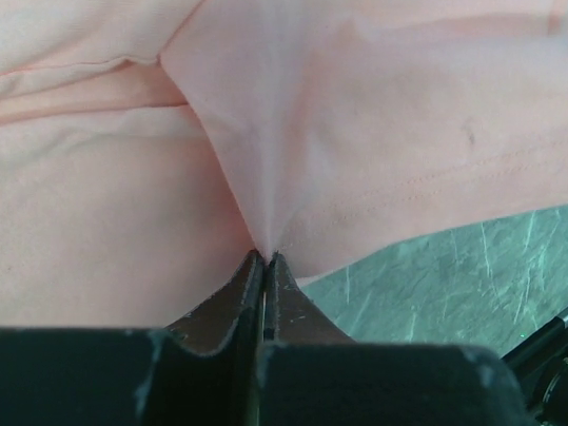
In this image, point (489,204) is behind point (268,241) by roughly 40 mm.
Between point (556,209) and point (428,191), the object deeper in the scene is point (556,209).
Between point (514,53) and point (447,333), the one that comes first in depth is point (514,53).
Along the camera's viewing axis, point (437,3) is 170 mm out.
